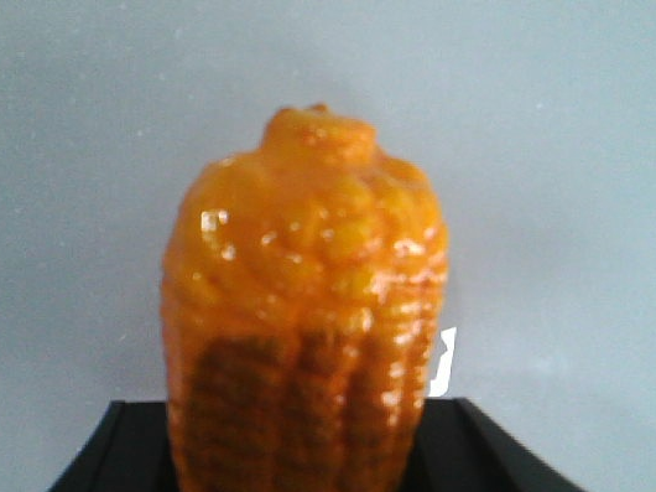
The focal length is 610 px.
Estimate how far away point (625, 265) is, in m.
0.136
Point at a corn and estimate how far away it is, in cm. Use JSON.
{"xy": [303, 265], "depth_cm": 8.0}
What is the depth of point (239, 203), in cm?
8.2
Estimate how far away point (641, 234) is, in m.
0.134
